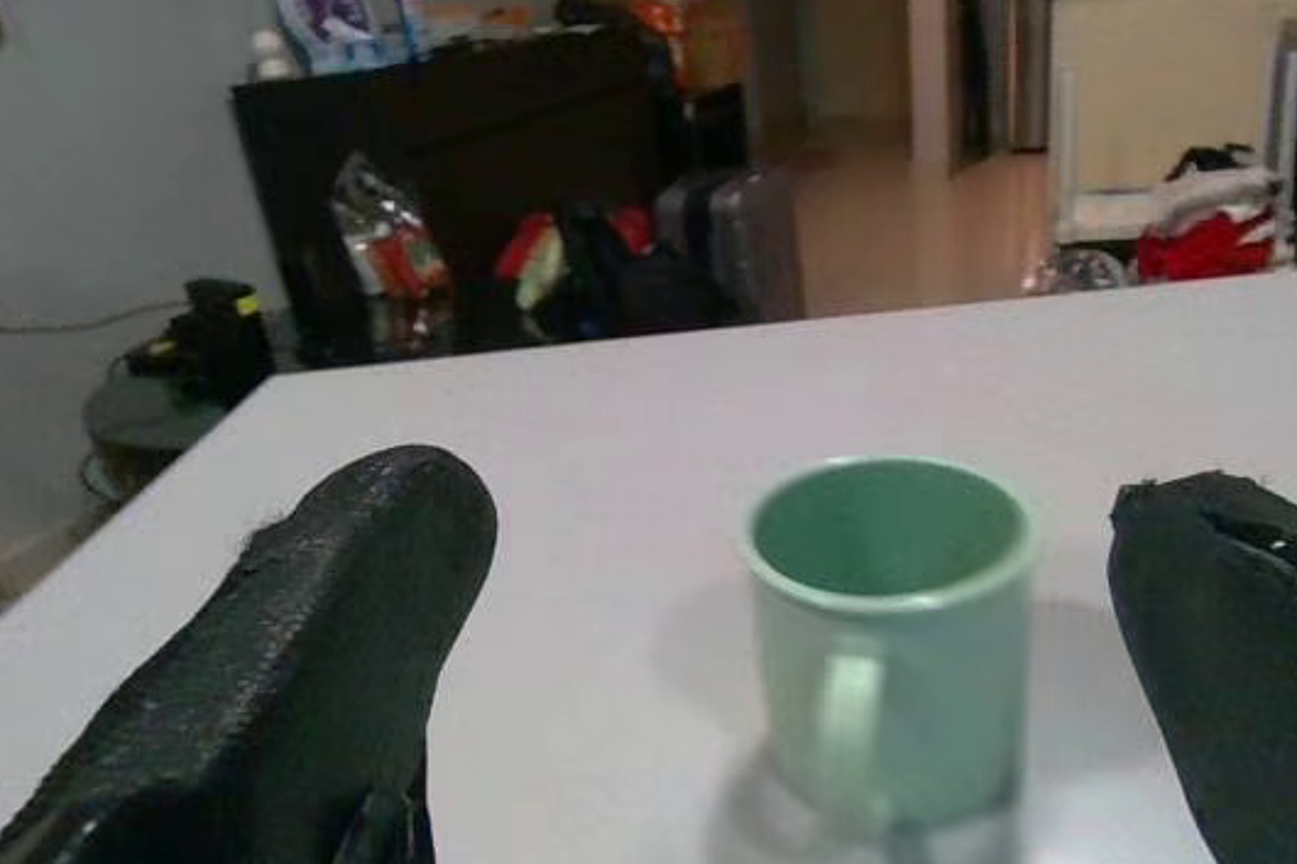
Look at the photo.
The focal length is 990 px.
[INFO] estimated width of the green mug: 0.07 meters
[INFO] the green mug z-depth: 0.24 meters
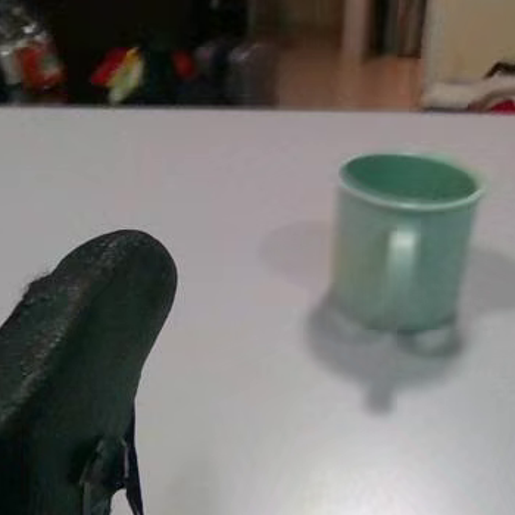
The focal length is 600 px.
[INFO] estimated width of the mug: 0.07 meters
[INFO] the mug z-depth: 0.30 meters
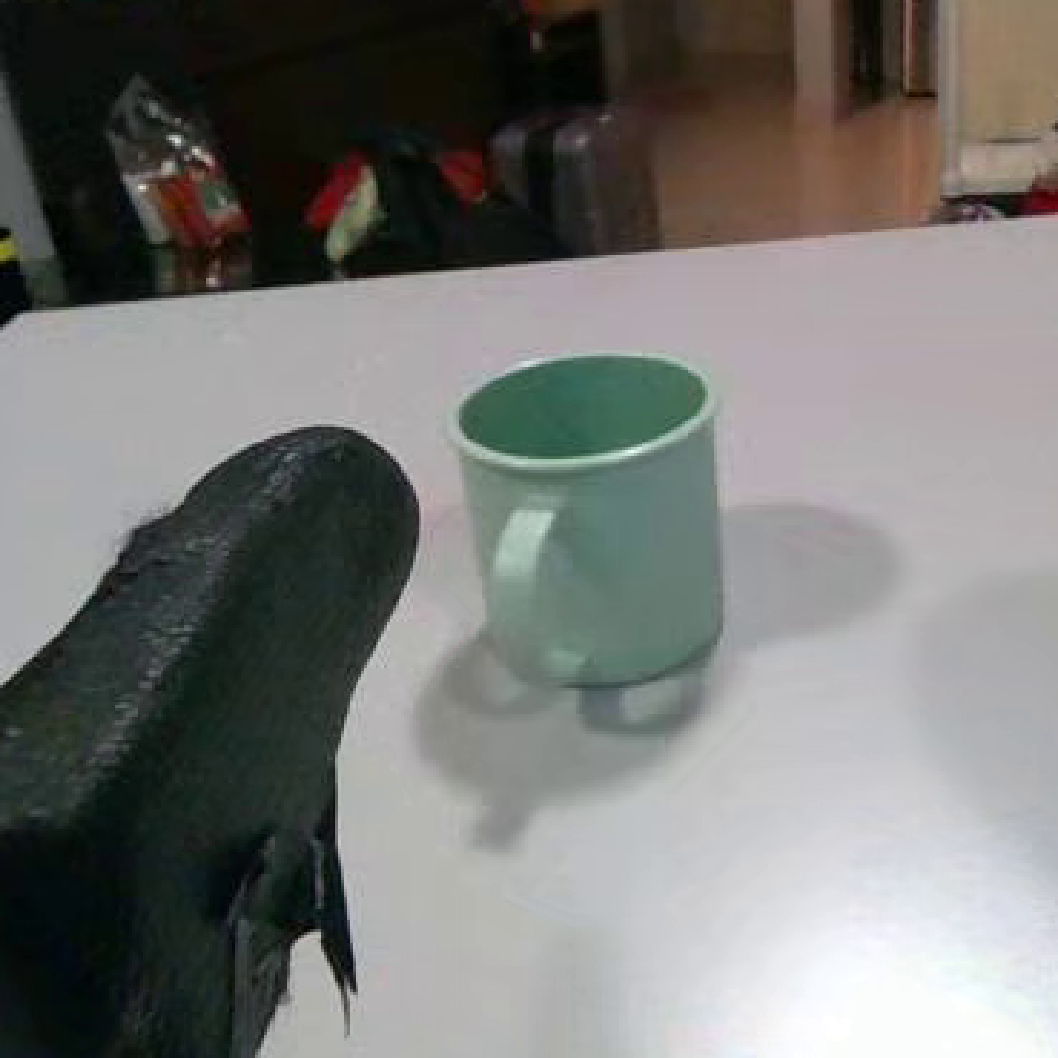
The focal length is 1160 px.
[INFO] the green mug z-depth: 0.30 meters
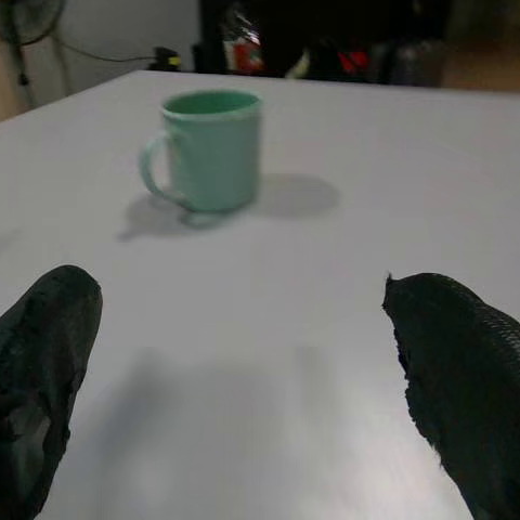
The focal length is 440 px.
[INFO] the mug z-depth: 0.31 meters
